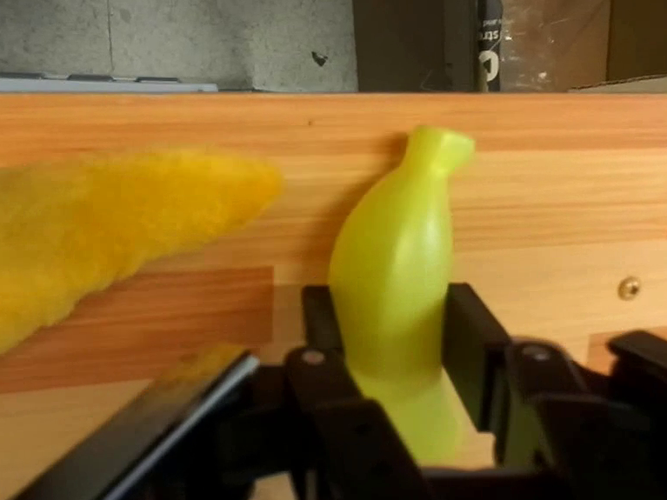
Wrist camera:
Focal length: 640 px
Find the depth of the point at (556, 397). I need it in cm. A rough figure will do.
Roughly 11 cm
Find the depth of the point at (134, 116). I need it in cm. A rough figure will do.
Roughly 15 cm
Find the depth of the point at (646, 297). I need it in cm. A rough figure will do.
Roughly 21 cm
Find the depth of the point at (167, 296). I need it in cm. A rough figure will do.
Roughly 16 cm
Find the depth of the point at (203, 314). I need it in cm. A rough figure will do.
Roughly 17 cm
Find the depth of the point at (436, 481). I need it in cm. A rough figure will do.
Roughly 9 cm
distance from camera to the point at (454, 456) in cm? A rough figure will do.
Roughly 17 cm
